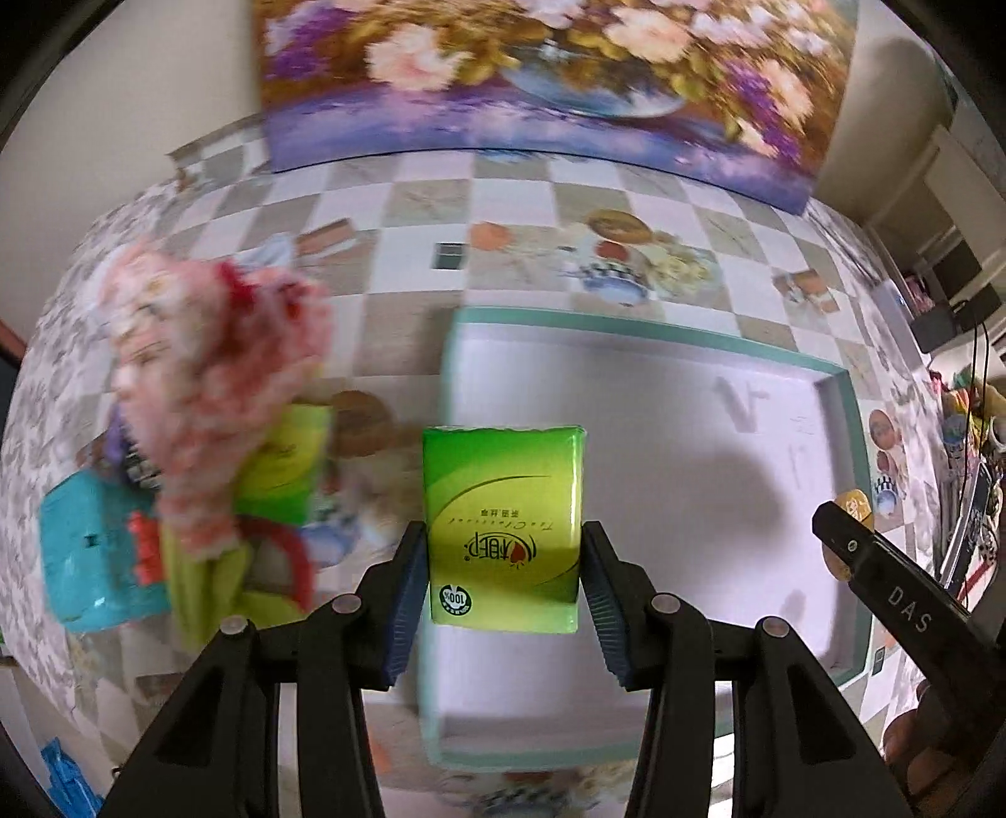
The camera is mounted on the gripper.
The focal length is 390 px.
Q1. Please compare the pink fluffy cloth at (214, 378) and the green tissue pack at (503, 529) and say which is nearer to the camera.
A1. green tissue pack

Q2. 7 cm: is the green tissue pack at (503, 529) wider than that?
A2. no

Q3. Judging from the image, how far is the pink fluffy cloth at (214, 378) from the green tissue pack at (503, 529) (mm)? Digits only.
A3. 140

